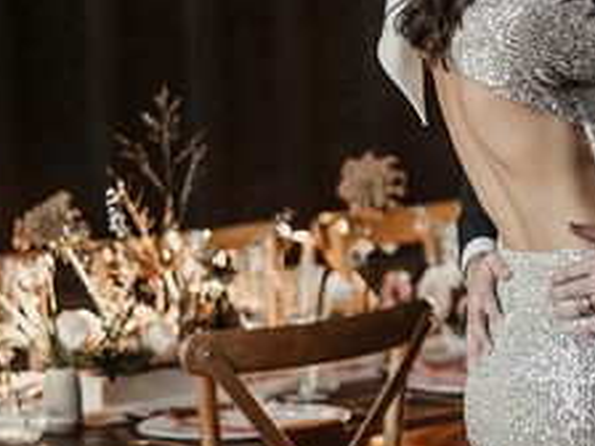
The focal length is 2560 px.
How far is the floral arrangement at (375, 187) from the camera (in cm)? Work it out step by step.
Edge pixels: (336, 184), (407, 184)
Actual size: about 17.6 cm
Apparent size = 407 - 336 = 71 px
Distance from the camera = focal length * actual size / apparent size = 2560 * 17.6 / 71 = 634.6 cm
